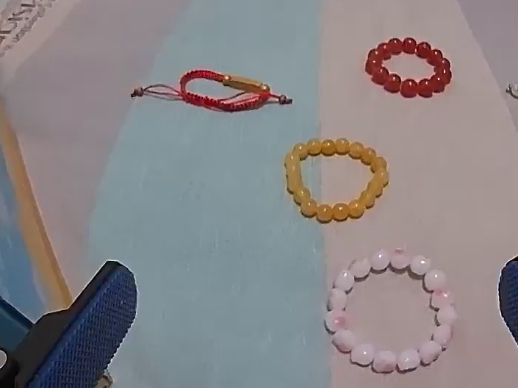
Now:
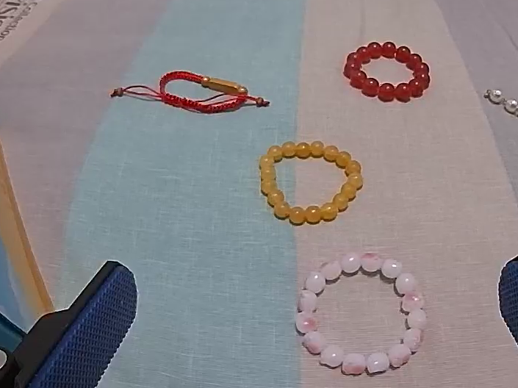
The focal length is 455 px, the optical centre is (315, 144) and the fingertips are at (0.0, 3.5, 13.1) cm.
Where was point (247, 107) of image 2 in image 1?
[270, 105]
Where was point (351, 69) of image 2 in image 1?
[373, 65]
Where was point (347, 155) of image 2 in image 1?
[373, 151]
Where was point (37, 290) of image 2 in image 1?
[61, 295]
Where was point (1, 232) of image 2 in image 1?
[25, 237]
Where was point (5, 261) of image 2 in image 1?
[30, 266]
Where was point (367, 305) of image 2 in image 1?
[396, 302]
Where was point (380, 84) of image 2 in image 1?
[403, 80]
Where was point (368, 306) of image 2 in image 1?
[398, 304]
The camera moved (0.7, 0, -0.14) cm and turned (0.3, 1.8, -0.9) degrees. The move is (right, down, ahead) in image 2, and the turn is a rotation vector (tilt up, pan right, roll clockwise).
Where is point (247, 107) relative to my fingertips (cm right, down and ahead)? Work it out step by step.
Match in image 1: (270, 105)
Lens distortion: small
With the camera's turn undone = (270, 105) rotated by (-0.3, -1.8, 0.9) degrees = (256, 106)
Parallax in x = 256 − 247 = 9 px, too small to triangulate
Depth by eye ≈ 34.5 cm
Right of the camera ≈ -5.3 cm
Down from the camera ≈ -2.9 cm
From the fingertips = (right, down, depth) − fingertips = (-5.3, -2.9, 34.5) − (0.0, 3.5, 13.1) = (-5.3, -6.4, 21.4) cm
Would closing now pinch that exact spot? no
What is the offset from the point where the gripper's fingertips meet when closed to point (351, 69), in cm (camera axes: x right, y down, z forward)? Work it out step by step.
Match in image 1: (373, 65)
Lens distortion: small
With the camera's turn undone = (373, 65) rotated by (-0.3, -1.8, 0.9) degrees = (360, 69)
Parallax in x = 360 − 351 = 9 px, too small to triangulate
Depth by eye ≈ 37.7 cm
Right of the camera = (x − centre x) × depth / focal length = (351 − 315) × 37.7 / 455 = 3.0 cm
Down from the camera = (y − centre y) × depth / focal length = (69 − 144) × 37.7 / 455 = -6.2 cm
From the fingertips = (right, down, depth) − fingertips = (3.0, -6.2, 37.7) − (0.0, 3.5, 13.1) = (3.0, -9.7, 24.6) cm
Would closing now pinch that exact spot? no
